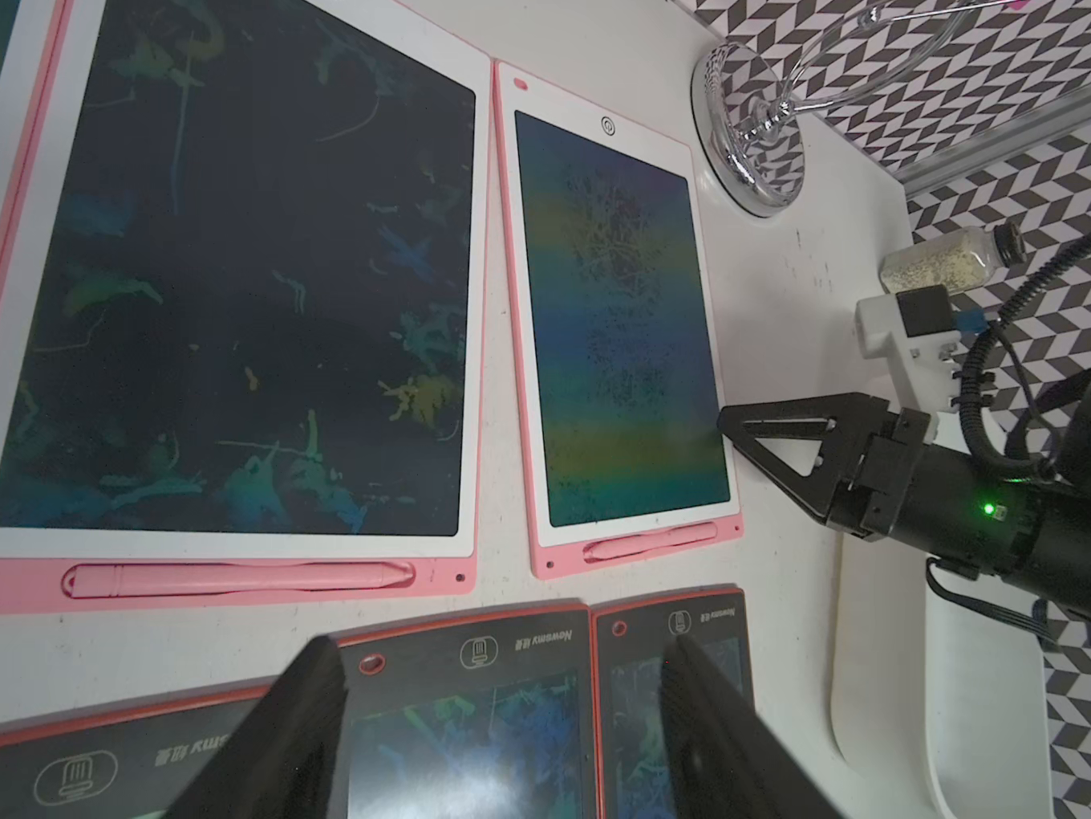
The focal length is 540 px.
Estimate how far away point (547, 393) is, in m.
0.311
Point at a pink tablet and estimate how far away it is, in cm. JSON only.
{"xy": [627, 455], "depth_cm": 33.7}
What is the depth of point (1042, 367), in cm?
64.5
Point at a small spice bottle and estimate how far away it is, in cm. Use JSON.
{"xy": [954, 262], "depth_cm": 57.3}
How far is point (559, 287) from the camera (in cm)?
33.1
